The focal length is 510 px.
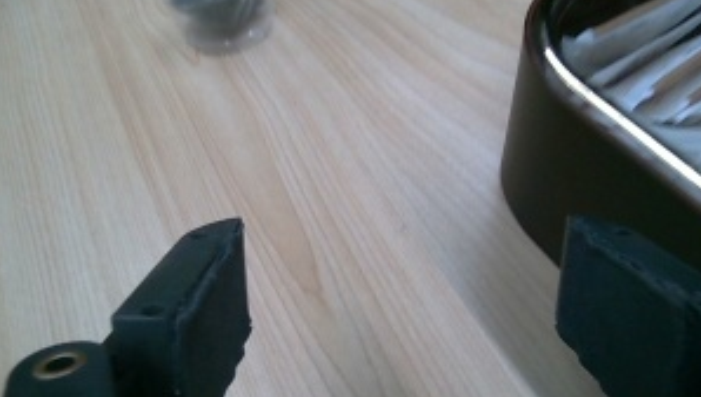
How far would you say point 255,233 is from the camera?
190 mm

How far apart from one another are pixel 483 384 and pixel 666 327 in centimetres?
8.8

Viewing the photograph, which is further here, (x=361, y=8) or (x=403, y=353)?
(x=361, y=8)

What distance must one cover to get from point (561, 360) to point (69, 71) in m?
0.258

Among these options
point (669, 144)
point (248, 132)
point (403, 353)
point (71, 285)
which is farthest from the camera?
point (248, 132)

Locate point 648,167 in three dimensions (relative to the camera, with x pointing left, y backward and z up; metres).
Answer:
(-0.066, -0.112, 0.007)

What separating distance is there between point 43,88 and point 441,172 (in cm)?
20.0

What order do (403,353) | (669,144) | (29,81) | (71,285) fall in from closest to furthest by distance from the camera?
1. (669,144)
2. (403,353)
3. (71,285)
4. (29,81)

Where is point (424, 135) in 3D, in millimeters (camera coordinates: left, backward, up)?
(-30, -208, 26)

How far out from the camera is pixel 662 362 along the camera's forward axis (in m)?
0.070

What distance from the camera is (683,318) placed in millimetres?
66

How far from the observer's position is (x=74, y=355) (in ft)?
0.219

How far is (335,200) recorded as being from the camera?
19.4 cm

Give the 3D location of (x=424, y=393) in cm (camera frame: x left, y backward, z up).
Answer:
(-2.2, -14.9, -5.8)

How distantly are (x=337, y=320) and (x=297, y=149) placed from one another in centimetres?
7.7

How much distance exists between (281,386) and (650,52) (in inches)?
5.98

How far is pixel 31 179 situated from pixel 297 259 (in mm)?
127

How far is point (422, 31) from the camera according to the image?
0.246m

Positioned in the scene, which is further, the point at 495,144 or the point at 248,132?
the point at 248,132

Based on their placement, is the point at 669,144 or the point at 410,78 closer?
the point at 669,144

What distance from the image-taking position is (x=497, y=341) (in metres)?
0.156

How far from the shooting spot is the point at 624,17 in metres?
0.157

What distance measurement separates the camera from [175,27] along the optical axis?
27.2 cm
